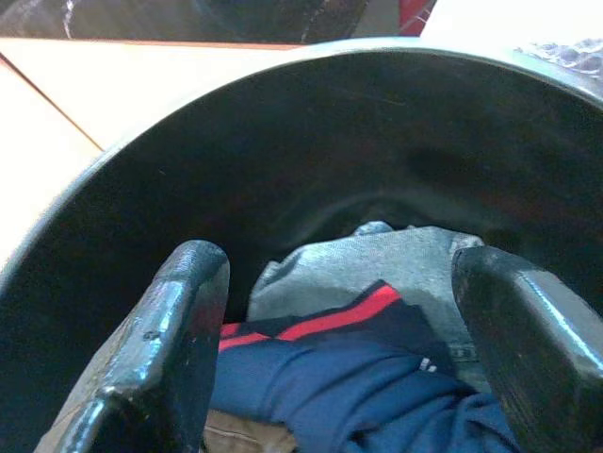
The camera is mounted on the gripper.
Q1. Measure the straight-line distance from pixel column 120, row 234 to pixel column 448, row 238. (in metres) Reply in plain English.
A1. Around 0.205 meters.

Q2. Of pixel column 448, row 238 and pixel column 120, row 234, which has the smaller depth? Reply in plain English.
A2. Going with pixel column 120, row 234.

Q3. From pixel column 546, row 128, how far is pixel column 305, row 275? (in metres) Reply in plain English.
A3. About 0.185 meters, straight-line.

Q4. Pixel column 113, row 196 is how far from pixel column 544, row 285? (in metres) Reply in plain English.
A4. Somewhere around 0.192 meters.

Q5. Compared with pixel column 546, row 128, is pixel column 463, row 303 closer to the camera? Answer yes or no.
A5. Yes

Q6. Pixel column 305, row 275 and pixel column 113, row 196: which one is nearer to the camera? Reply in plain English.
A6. Pixel column 113, row 196 is closer to the camera.

